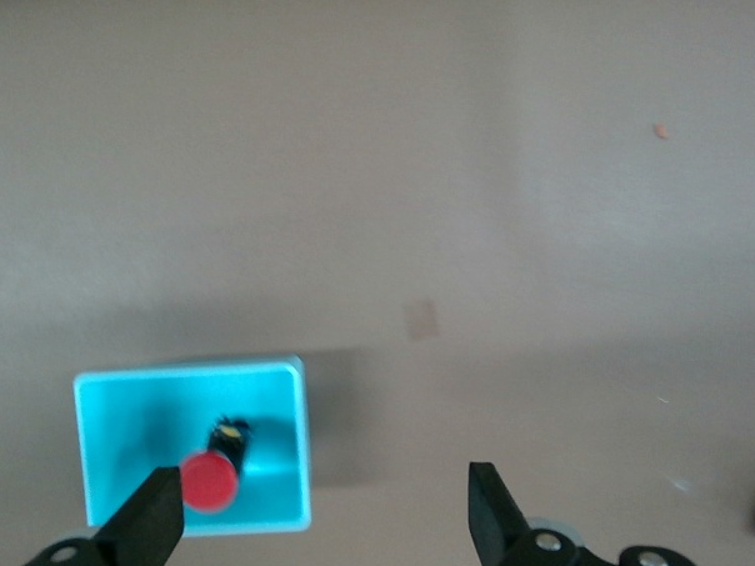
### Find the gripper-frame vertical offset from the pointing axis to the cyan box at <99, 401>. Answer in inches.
You'd move 1.0 inches down.

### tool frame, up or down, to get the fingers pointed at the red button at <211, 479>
It's down.

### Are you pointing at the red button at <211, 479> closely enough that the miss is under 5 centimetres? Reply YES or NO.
NO.

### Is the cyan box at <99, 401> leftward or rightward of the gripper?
The answer is left.

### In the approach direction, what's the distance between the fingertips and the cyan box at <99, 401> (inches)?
6.1 inches.

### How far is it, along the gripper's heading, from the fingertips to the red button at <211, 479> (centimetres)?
The red button at <211, 479>: 12.6 centimetres.

